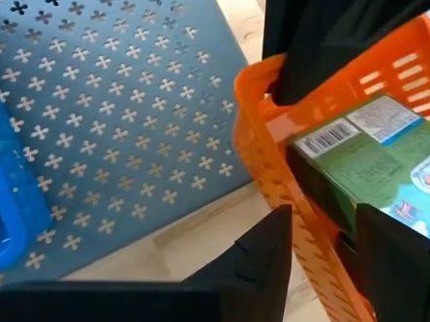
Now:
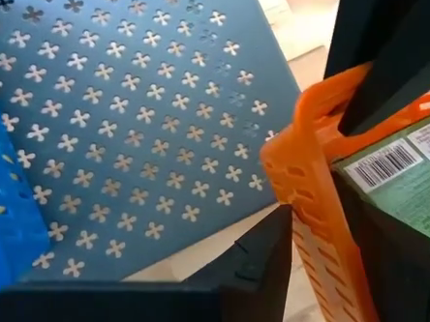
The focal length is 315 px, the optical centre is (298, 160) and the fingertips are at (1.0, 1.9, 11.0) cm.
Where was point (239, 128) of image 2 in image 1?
[210, 124]
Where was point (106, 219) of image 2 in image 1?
[98, 202]
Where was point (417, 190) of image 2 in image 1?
[354, 153]
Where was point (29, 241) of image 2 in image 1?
[35, 218]
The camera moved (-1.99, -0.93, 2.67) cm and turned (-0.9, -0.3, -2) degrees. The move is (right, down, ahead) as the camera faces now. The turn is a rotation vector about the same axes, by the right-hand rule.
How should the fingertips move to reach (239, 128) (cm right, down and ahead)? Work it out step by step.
In image 1: (210, 124)
Lens distortion: small
Without the rotation = (210, 124) rotated by (0.9, 0.3, 2) degrees = (213, 116)
Parallax in x = 213 − 239 = -26 px
Pixels from centre = 213 − 298 = -85 px
Depth = (focal length × move right − pixels from centre × move ahead) / parallax = (315 × (-1.99) − (-85) × 2.67) / (-26) = (-626.85 − (-226.95)) / (-26) = -399.9 / (-26) = 15.4 cm
Right of the camera = (x − centre x) × depth / focal length = (239 − 298) × 15.4 / 315 = -2.9 cm
Down from the camera = (y − centre y) × depth / focal length = (128 − 160) × 15.4 / 315 = -1.6 cm
Offset = (right, down, depth) − fingertips = (-2.9, -1.6, 15.4) − (1.0, 1.9, 11.0) = (-3.9, -3.5, 4.4) cm
Would closing now pinch that exact spot? no
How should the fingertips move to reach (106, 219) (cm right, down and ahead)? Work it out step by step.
In image 1: (98, 202)
Lens distortion: small
Without the rotation = (98, 202) rotated by (0.9, 0.3, 2) degrees = (99, 190)
Parallax in y = 190 − 219 = -29 px
Pixels from centre = 190 − 160 = 30 px
Depth = (focal length × move down − pixels from centre × move ahead) / parallax = (315 × (-0.93) − 30 × 2.67) / (-29) = (-292.95 − 80.1) / (-29) = -373.05 / (-29) = 12.9 cm
Right of the camera ≈ -8.0 cm
Down from the camera ≈ 2.5 cm
Offset = (right, down, depth) − fingertips = (-8.0, 2.5, 12.9) − (1.0, 1.9, 11.0) = (-9.0, 0.6, 1.9) cm
Would closing now pinch that exact spot? no
